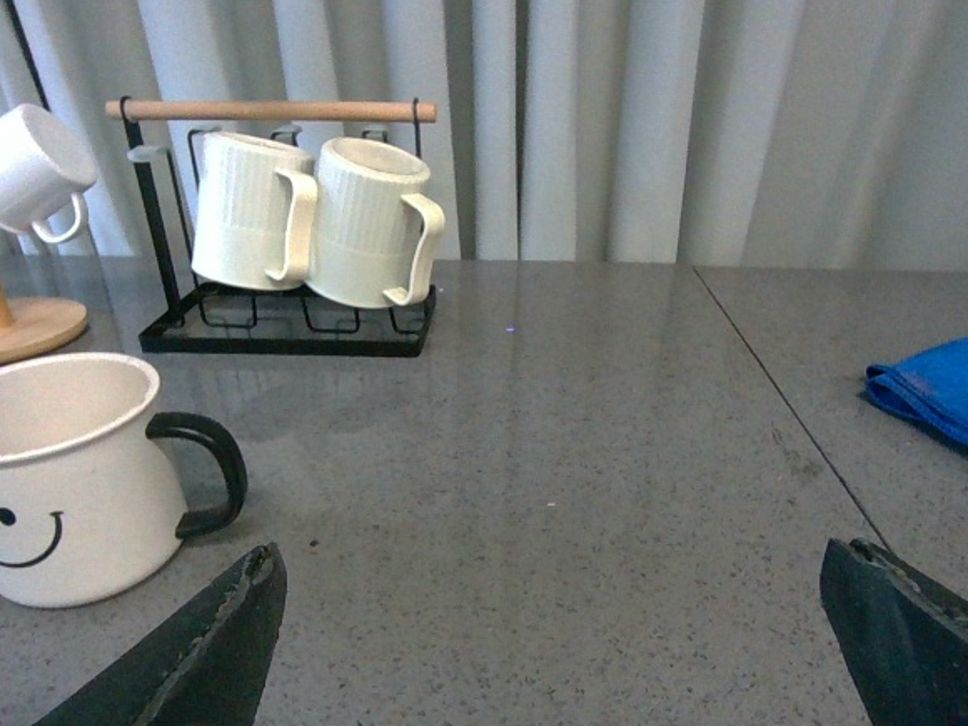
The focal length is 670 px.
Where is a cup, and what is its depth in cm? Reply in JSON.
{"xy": [55, 474], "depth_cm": 26.2}
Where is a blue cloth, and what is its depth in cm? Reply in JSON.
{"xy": [957, 393], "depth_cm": 43.2}
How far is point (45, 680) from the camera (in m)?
0.267
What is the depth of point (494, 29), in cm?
63.6
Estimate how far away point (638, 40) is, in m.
0.648
